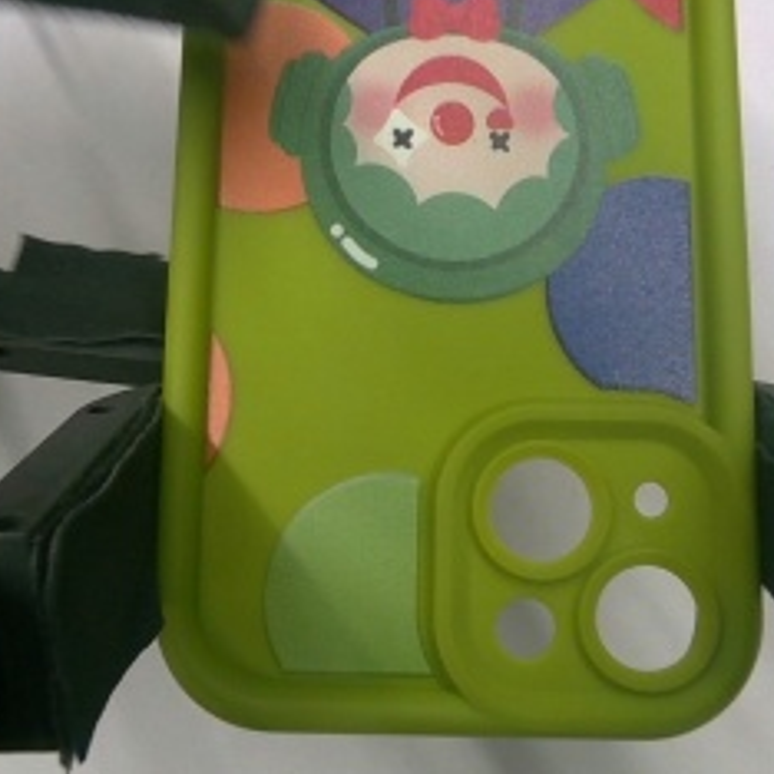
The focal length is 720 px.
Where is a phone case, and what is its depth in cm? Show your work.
Location: (458, 547)
Endpoints: (170, 358), (749, 358)
Span in the image = 749 - 170 = 579 px
Real span ~ 6.6 cm
Distance = focal length * real span / span in the image = 720 * 6.6 / 579 = 8.2 cm
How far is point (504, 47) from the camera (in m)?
0.08
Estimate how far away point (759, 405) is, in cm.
8.3
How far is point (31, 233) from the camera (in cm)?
20.7
